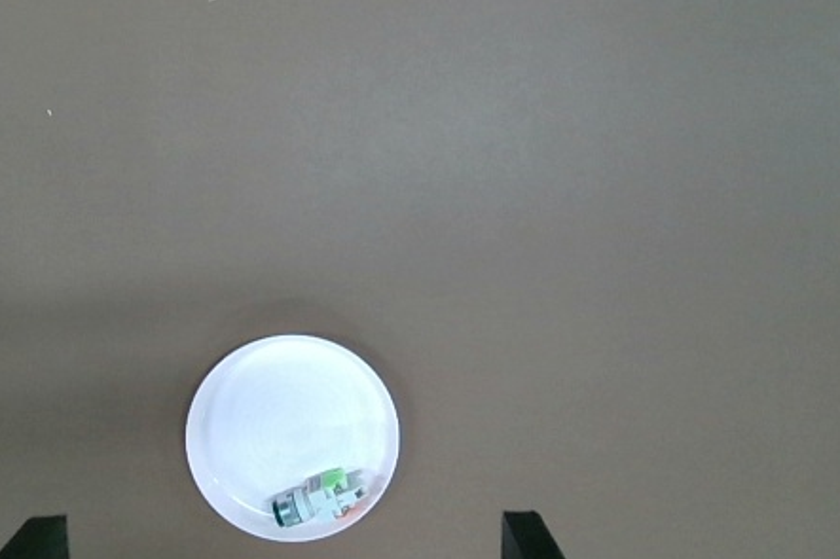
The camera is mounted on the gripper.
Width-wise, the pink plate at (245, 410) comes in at 0.185m.
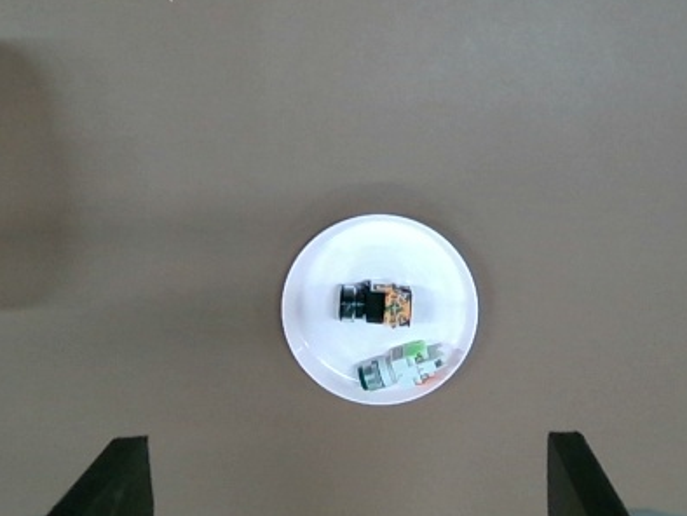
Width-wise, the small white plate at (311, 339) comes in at 0.187m.
